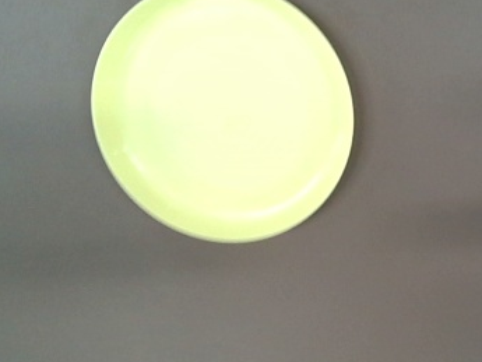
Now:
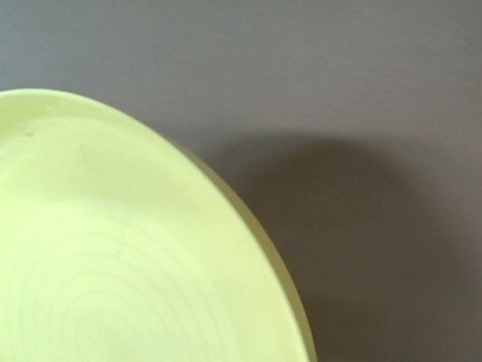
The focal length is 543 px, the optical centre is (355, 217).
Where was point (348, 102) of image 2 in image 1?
out of view
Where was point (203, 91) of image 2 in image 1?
out of view
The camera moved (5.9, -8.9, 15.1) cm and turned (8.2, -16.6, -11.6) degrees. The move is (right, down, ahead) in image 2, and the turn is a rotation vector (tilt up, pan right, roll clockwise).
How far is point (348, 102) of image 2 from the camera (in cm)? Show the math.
In image 1: out of view, so can't triangulate
Depth: about 23.2 cm
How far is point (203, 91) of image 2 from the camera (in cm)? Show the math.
In image 1: out of view, so can't triangulate
Depth: about 25.5 cm
